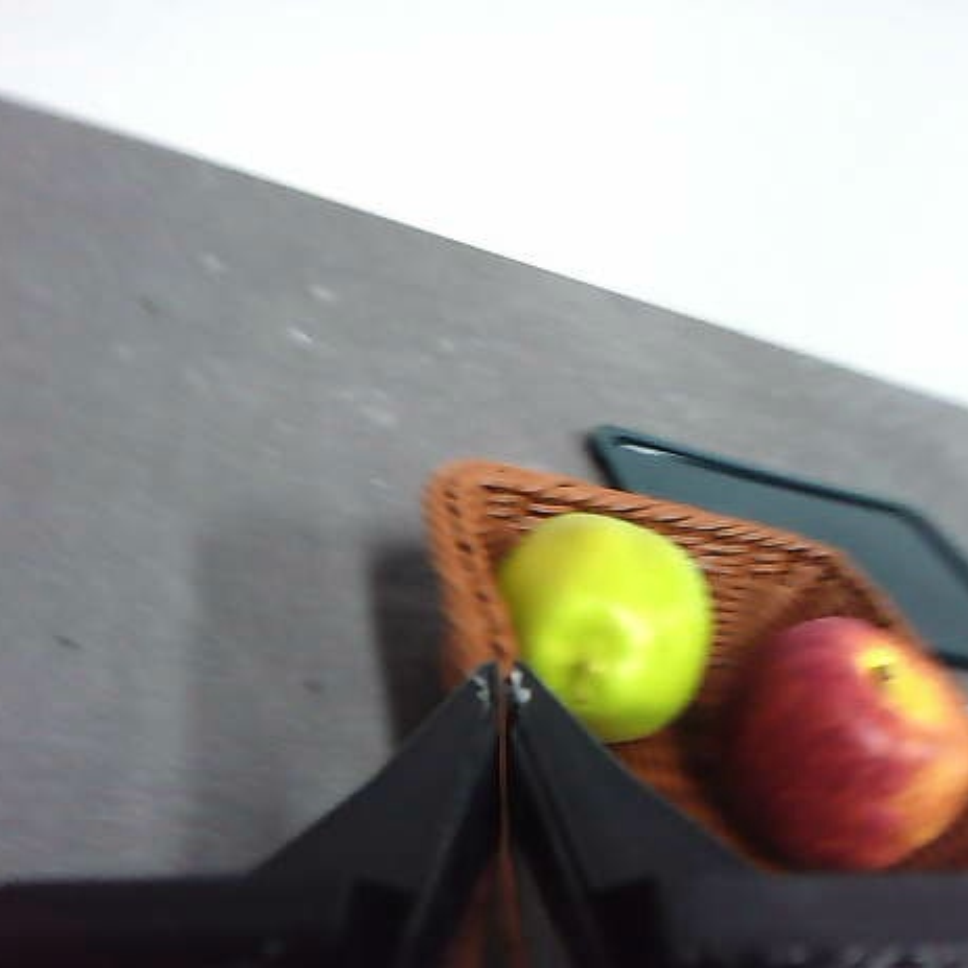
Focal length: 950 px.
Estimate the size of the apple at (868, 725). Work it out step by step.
Physical size: about 7.7 cm
Endpoints: (763, 831), (933, 661)
Apparent size = sqrt((933 - 763)^2 + (831 - 661)^2) = 240 px
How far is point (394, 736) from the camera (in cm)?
29.7
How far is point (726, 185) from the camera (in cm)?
80.5
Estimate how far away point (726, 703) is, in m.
0.32
